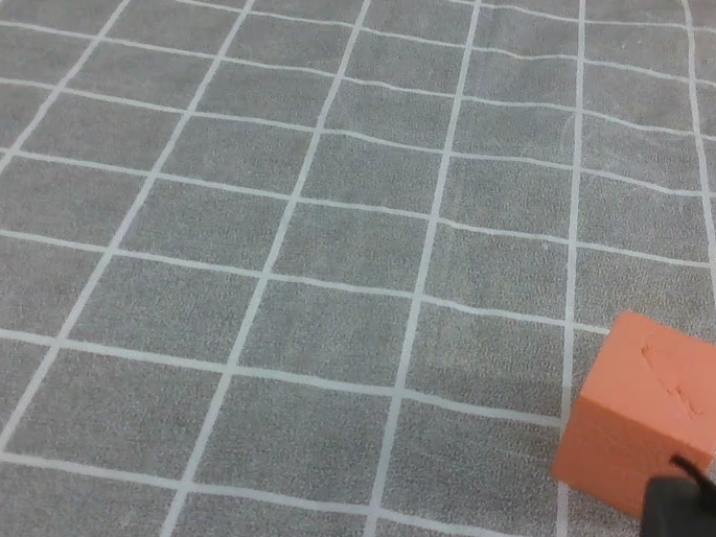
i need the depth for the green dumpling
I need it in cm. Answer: There isn't a green dumpling in this view.
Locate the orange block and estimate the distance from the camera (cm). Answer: (650, 405), 22 cm
